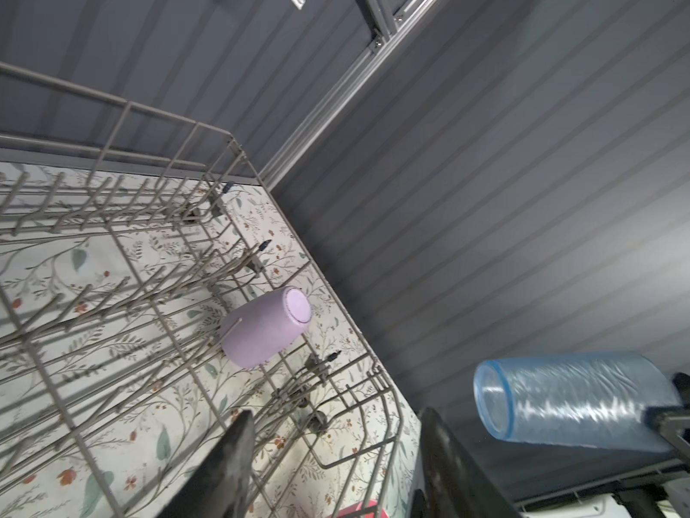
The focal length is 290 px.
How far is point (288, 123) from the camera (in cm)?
70.6
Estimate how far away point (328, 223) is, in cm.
78.7
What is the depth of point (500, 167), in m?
0.610
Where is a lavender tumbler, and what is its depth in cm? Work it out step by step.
Pixel: (274, 315)
Edges: (222, 349), (309, 303)
Span in pixels = sqrt((309 - 222)^2 + (349 - 303)^2) = 98 px
True span: about 12.3 cm
Distance = focal length * true span / span in pixels = 290 * 12.3 / 98 = 36.4 cm
